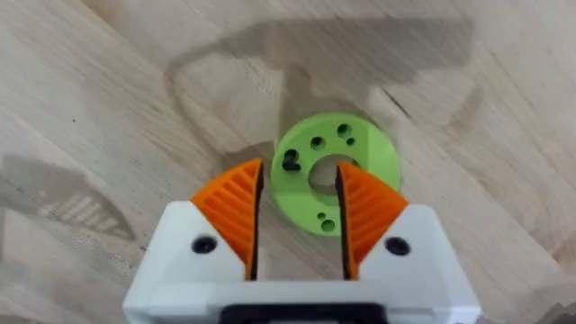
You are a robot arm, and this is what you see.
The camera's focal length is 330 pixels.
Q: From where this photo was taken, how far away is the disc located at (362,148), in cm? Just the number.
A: 22.0
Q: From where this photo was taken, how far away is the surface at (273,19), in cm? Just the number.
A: 21.5
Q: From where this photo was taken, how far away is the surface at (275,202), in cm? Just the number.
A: 23.4
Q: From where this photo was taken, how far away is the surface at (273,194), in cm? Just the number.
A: 23.1
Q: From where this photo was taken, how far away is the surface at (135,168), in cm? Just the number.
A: 24.1
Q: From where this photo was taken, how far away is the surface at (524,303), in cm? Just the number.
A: 28.4
